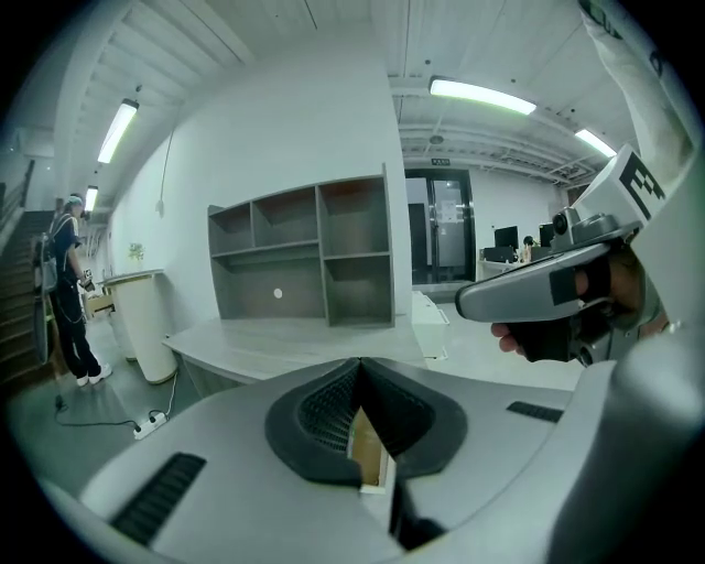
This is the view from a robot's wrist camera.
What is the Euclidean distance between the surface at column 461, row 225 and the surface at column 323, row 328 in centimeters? 384.4 centimetres.
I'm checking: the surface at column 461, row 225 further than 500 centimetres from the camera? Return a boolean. False
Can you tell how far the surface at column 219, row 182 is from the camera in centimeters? 71.2 centimetres.
